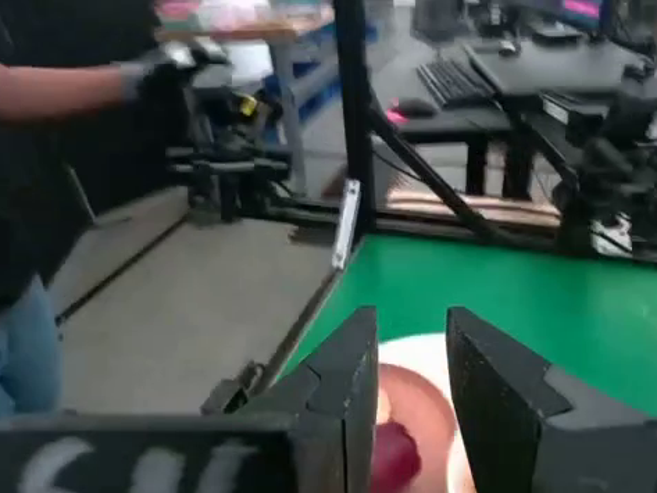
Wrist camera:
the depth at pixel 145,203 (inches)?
125 inches.
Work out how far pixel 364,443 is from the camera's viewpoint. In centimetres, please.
9 centimetres.
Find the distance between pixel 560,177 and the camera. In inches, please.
26 inches.
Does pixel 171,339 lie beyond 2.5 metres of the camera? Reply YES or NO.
NO.
